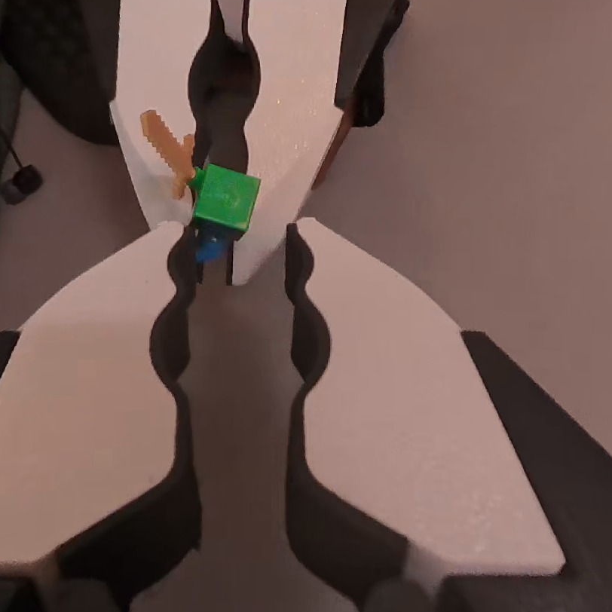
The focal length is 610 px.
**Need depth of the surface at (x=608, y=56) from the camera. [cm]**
Around 26.6 centimeters.

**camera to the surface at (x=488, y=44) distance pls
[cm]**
Around 28.0 centimeters.

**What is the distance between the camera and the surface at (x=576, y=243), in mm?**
Around 234 millimeters.

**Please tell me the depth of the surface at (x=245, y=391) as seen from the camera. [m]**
Around 0.232 meters.

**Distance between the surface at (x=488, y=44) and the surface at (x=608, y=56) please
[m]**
Around 0.048 meters.

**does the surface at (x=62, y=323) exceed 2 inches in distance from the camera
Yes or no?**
Yes.

